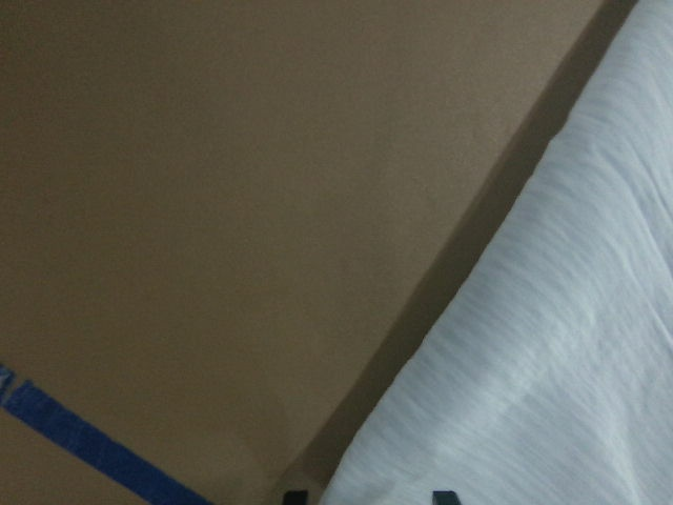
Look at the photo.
Say whether pixel (554, 96) is located less than 0.1 m from the camera that shot this. Answer yes or no.
no
camera to pixel (548, 395) distance pls
In metres, please. Answer in a sentence.
That's 0.182 m.
Say the depth of pixel (60, 214). In metres, please. Tell me briefly.
Approximately 0.137 m.
Guess how far pixel (20, 179) is from the lens. In metres, please. Tell me briefly.
0.134 m from the camera.
how far away is pixel (365, 455) from the camera in this shot
In metres, please. Answer in a sentence.
It's about 0.163 m away.
Seen from the camera, which is farther off, pixel (627, 61) or pixel (164, 276)? Tell me briefly.
Farther: pixel (627, 61)
